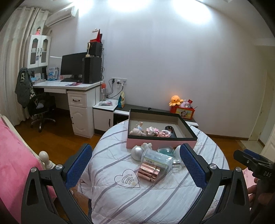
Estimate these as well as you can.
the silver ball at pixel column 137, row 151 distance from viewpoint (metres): 0.31
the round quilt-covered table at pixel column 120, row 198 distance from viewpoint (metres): 0.19
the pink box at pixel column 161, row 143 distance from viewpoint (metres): 0.36
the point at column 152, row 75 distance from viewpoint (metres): 1.46
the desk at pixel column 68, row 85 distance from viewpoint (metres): 1.15
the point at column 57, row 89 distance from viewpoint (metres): 1.13
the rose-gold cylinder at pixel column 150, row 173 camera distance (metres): 0.24
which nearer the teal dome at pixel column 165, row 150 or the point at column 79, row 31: teal dome at pixel column 165, row 150
